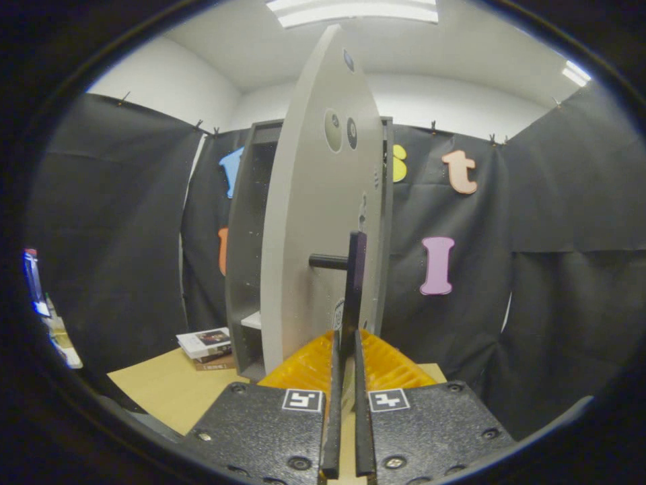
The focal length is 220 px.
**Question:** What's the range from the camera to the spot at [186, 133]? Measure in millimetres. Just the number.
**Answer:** 870

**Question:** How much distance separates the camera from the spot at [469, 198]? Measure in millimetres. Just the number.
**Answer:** 874

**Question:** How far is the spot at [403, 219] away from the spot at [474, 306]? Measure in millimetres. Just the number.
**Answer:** 617

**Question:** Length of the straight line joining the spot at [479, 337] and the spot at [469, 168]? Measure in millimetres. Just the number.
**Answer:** 1027

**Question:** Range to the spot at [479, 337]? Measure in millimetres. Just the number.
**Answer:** 791

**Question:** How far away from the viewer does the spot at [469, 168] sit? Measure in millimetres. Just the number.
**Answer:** 880

